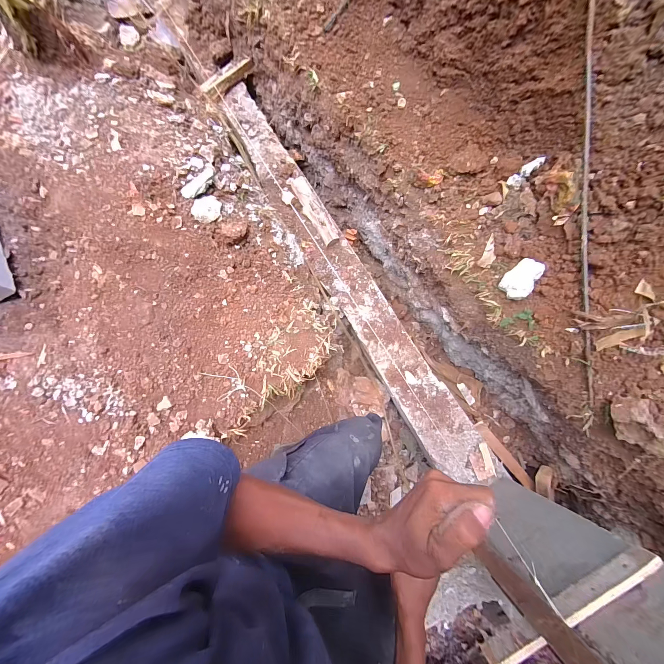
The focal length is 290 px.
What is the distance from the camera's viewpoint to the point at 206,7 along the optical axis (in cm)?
116.9

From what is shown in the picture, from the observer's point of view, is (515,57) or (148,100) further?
(148,100)

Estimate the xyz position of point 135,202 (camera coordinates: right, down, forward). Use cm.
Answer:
(-51.0, -33.4, 75.8)

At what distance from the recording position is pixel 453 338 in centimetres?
102.8

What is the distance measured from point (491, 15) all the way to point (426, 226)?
18.22 inches

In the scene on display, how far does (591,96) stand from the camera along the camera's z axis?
0.61m

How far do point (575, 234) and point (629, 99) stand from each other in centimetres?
27.1

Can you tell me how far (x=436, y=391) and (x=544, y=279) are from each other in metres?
0.43

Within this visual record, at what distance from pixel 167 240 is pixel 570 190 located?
37.48 inches

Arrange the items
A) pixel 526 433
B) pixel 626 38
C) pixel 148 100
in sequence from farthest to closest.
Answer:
pixel 526 433, pixel 148 100, pixel 626 38

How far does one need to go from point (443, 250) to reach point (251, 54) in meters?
1.07

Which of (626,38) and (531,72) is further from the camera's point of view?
(531,72)

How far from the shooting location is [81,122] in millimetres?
801

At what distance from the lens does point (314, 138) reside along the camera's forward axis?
1.06 meters

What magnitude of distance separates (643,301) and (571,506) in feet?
2.31

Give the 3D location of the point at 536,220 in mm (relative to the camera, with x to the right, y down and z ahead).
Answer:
(508, -279, 729)

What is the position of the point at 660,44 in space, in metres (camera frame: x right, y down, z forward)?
(0.638, -0.559, 0.569)

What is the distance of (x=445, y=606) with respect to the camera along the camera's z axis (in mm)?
811

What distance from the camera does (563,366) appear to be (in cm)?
70.6

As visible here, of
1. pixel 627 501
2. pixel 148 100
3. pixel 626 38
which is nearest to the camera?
pixel 626 38

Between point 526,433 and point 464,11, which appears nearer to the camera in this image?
point 464,11

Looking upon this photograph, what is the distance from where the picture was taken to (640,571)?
439mm

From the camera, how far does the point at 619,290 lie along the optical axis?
64.8 centimetres
